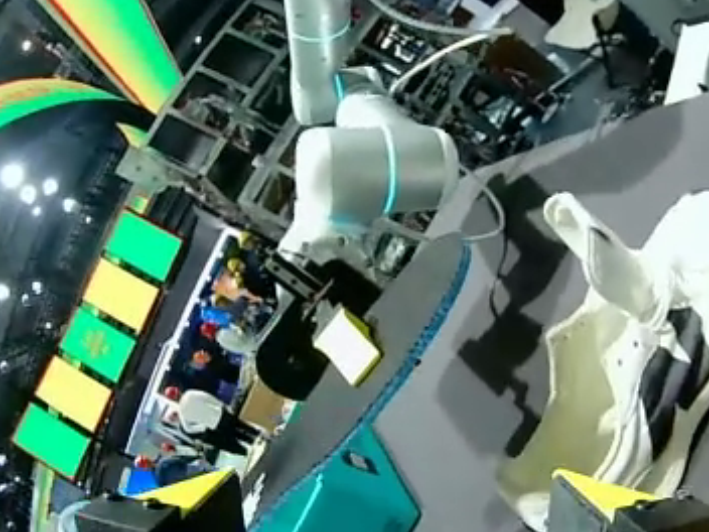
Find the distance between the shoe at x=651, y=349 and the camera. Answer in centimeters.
Looks like 20.4 centimeters.
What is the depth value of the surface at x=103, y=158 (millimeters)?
5716 millimeters.
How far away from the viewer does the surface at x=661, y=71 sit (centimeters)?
It's 128.4 centimeters away.
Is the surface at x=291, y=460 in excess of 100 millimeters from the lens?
yes
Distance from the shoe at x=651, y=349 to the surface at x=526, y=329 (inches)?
Close to 11.0 inches.
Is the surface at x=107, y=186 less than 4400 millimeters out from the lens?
no
